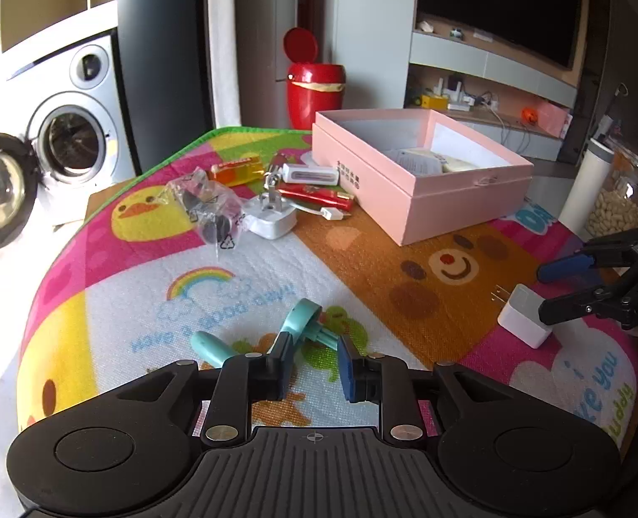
### distance from the spot at pixel column 64, row 182 to the spot at pixel column 396, row 403, in centimeters?
156.2

### How far off is the spot at pixel column 454, row 210 from the spot at pixel column 528, row 270, in centimeters?
9.7

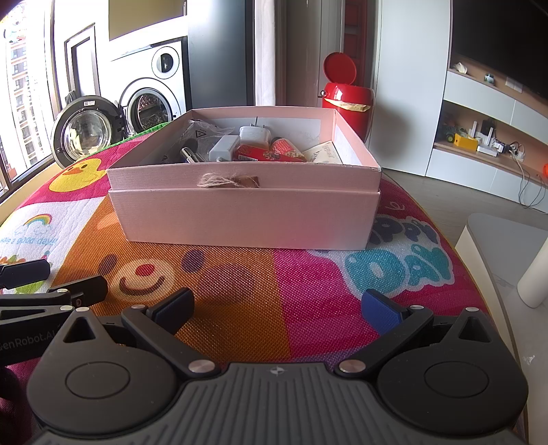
### distance from the spot at pixel column 75, row 255 to the spot at pixel column 471, row 92, in centimeters?
187.7

### How far off is the spot at pixel column 248, row 19 from the spot at pixel column 166, row 86, in centimeters?
55.9

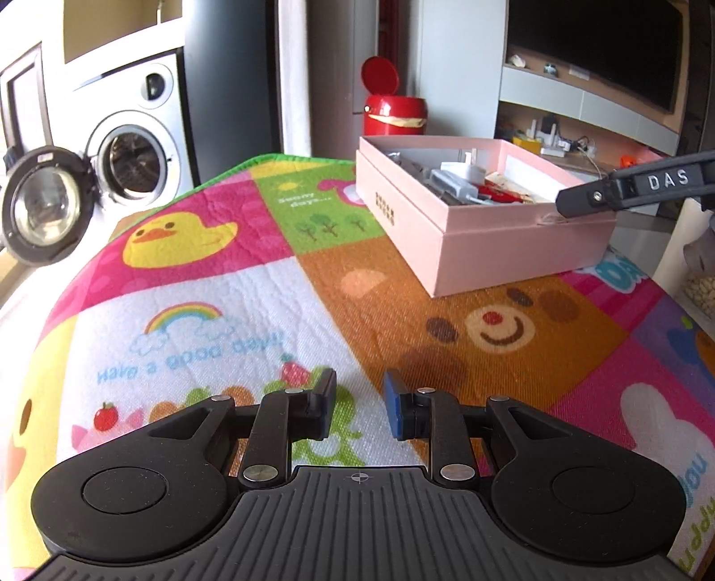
### distance from the spot at pixel column 198, row 154 to the spot at pixel column 178, row 182, in centimeters?
14.8

### How far off is the spot at pixel column 103, row 268 from the spot at pixel column 100, row 426, in centimeters?
18.1

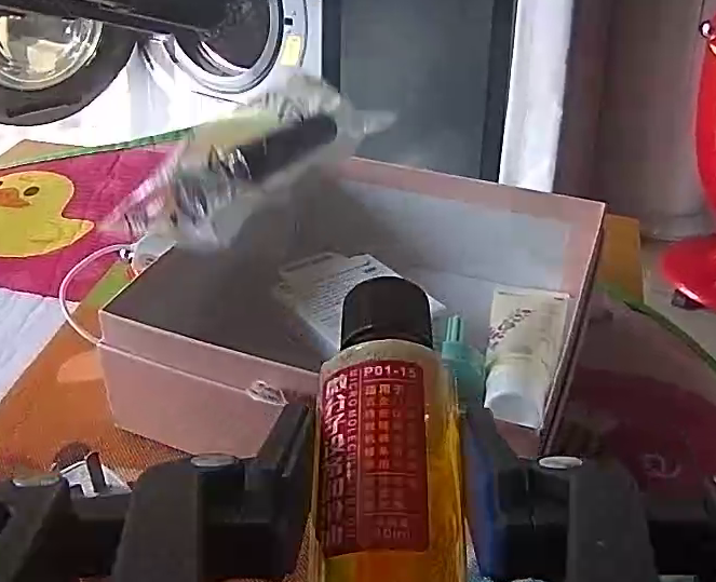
### distance from the spot at pixel column 51, row 421 to the spot at pixel column 97, row 96, in centimeters?
153.7

### How far off is the spot at pixel column 149, row 125 from the spot at pixel column 553, row 97, in centimeters?
99.7

